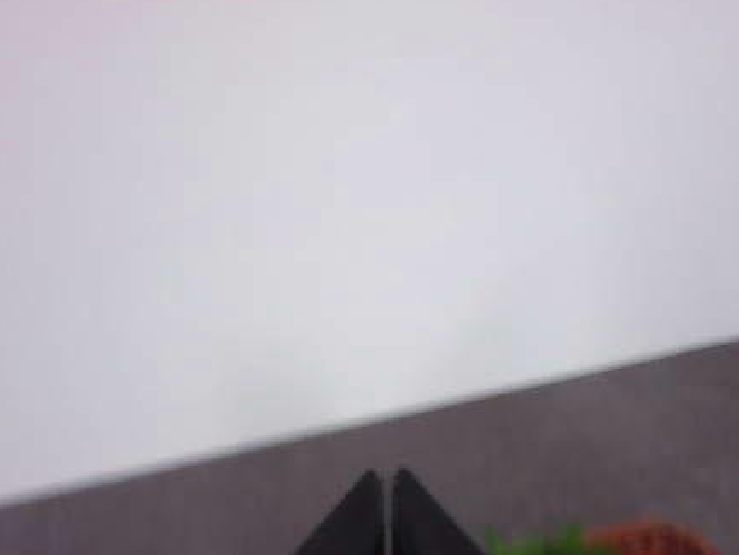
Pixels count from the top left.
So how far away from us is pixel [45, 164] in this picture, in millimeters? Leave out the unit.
663

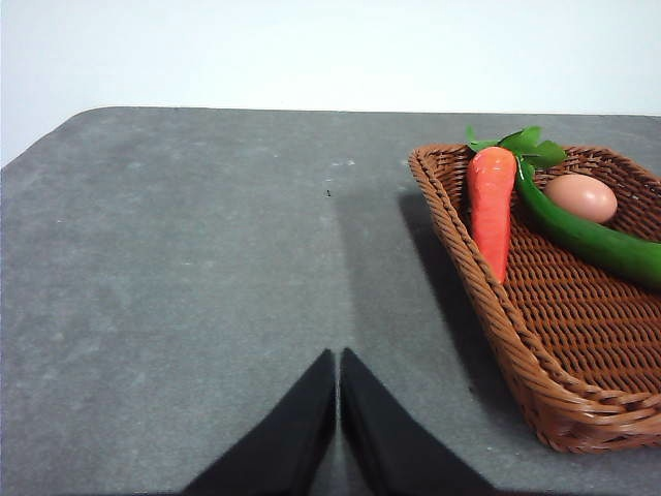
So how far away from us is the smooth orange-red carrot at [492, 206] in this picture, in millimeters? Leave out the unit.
352

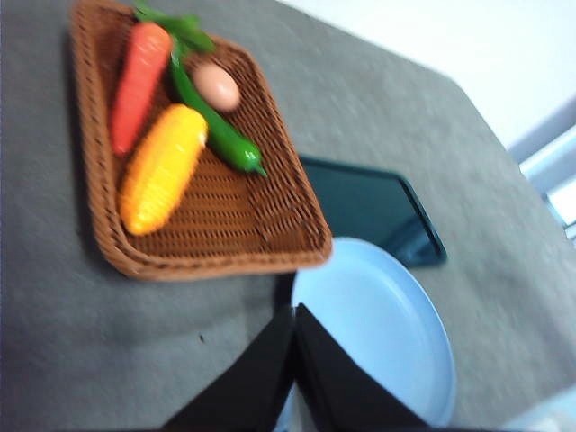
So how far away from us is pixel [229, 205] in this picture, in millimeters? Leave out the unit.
395

